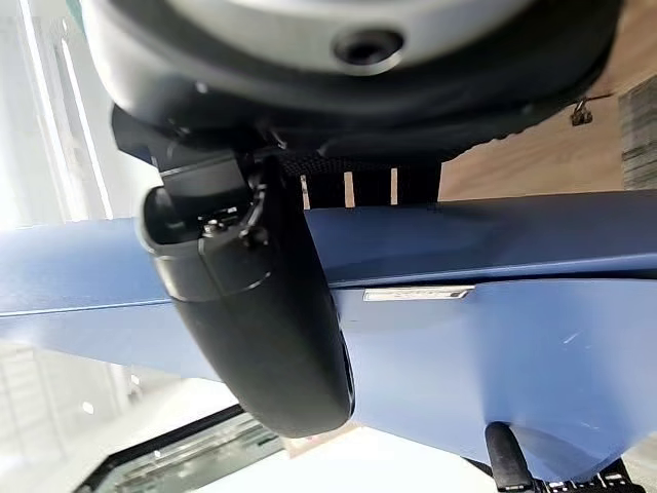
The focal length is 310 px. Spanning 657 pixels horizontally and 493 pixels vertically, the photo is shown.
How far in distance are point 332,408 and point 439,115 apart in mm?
69

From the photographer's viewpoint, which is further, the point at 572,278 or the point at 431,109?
the point at 572,278

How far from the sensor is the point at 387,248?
0.317 feet

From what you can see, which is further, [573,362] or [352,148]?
[573,362]

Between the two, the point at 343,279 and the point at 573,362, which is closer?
the point at 343,279

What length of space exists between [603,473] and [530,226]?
0.721 ft

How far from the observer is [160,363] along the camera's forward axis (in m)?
0.134

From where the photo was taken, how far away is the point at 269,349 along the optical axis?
0.064 meters

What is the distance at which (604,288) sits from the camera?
94 millimetres

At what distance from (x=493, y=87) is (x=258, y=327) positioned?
58mm

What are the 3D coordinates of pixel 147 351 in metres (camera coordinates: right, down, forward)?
(-0.073, 0.039, 0.127)

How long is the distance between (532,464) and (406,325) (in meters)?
0.176

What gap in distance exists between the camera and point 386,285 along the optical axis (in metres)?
0.094

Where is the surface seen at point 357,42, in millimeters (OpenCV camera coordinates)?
(4, -28, 41)

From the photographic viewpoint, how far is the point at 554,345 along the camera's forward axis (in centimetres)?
11.5

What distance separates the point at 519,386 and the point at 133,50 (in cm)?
17.7

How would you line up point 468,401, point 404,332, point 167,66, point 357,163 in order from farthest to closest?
point 468,401, point 404,332, point 357,163, point 167,66

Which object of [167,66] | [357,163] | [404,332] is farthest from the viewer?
[404,332]

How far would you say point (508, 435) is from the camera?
180mm

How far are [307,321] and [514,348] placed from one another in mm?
96

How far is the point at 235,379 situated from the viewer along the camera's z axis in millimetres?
69

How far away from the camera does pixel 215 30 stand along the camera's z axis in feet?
0.132

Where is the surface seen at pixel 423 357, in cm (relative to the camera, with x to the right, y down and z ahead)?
(3.9, 4.2, 12.6)
